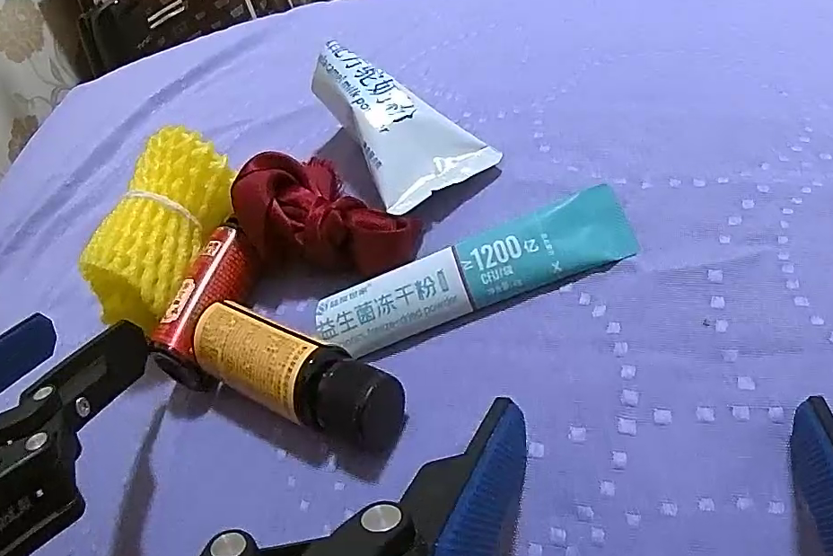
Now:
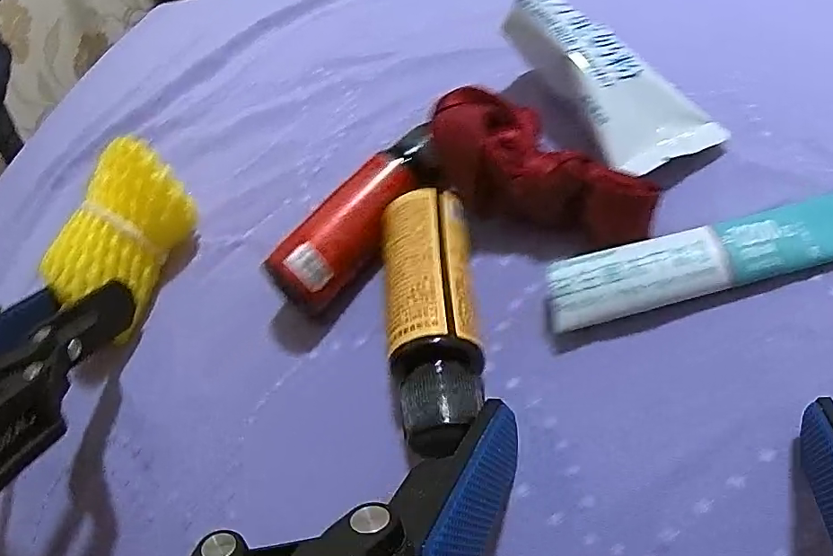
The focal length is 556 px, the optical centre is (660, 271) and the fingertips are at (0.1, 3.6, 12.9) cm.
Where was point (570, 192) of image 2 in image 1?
[339, 238]
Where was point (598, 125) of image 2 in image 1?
[375, 169]
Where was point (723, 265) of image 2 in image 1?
[463, 292]
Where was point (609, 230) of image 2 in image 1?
[374, 268]
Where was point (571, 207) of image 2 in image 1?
[343, 251]
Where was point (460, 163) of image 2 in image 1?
[253, 224]
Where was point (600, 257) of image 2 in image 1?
[355, 297]
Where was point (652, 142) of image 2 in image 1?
[421, 177]
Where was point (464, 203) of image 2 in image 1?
[262, 260]
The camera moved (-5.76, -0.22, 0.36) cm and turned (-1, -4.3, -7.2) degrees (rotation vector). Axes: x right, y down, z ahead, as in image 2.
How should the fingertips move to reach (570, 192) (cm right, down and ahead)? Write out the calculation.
Same point in image 1: (339, 238)
Lens distortion: too large to triangulate
Depth by eye ~ 14.7 cm
Right of the camera = (x - centre x) * depth / focal length = (570 - 660) * 14.7 / 556 = -2.4 cm
Down from the camera = (y - centre y) * depth / focal length = (192 - 271) * 14.7 / 556 = -2.1 cm
Offset = (right, down, depth) - fingertips = (-2.4, -2.1, 14.7) - (0.1, 3.6, 12.9) = (-2.5, -5.7, 1.8) cm
Between the fingers? no
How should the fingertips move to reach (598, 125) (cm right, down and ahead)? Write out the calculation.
Same point in image 1: (375, 169)
Lens distortion: too large to triangulate
Depth by eye ~ 16.6 cm
Right of the camera = (x - centre x) * depth / focal length = (598 - 660) * 16.6 / 556 = -1.9 cm
Down from the camera = (y - centre y) * depth / focal length = (125 - 271) * 16.6 / 556 = -4.4 cm
Offset = (right, down, depth) - fingertips = (-1.9, -4.4, 16.6) - (0.1, 3.6, 12.9) = (-2.0, -8.0, 3.7) cm
Between the fingers? no
